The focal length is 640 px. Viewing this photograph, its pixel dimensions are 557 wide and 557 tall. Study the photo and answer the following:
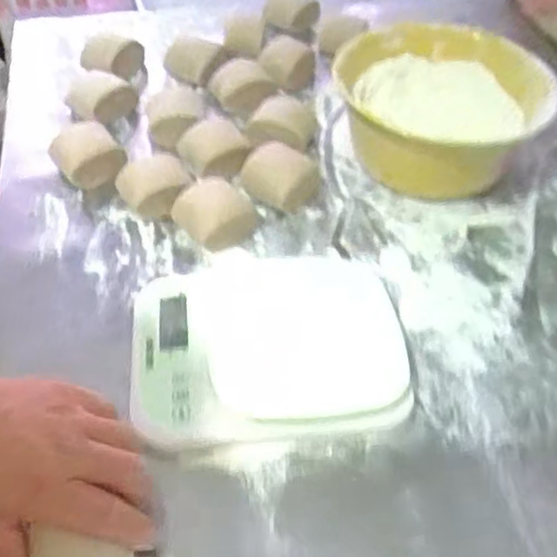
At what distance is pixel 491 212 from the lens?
0.63 meters

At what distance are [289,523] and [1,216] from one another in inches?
15.18

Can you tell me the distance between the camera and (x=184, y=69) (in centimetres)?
73.6

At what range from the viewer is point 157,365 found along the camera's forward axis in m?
0.47

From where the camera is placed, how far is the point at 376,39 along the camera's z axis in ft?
2.25

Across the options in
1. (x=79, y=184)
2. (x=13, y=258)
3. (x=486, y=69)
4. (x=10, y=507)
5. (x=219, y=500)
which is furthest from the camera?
(x=486, y=69)

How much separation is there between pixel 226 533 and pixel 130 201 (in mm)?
321

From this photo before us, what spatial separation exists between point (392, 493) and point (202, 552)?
128 mm

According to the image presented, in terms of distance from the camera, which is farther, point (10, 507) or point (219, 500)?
point (219, 500)

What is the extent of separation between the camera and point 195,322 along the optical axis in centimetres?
55.2

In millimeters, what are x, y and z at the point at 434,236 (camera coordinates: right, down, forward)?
(147, -40, 604)

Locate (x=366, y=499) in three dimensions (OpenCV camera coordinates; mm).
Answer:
(57, 144, 419)

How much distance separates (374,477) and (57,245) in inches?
13.13

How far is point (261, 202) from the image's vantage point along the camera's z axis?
613mm

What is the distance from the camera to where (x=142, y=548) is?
1.202 feet

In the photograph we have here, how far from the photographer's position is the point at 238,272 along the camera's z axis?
55.5 cm

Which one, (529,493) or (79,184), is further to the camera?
(79,184)

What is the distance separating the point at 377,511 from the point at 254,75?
0.51 metres

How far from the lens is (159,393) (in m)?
0.45

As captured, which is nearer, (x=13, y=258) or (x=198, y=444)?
(x=198, y=444)

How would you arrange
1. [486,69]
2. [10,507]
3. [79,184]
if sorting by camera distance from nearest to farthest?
[10,507]
[79,184]
[486,69]

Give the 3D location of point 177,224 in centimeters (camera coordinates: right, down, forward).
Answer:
(-9.0, -4.9, 57.4)

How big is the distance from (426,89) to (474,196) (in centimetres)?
14.0
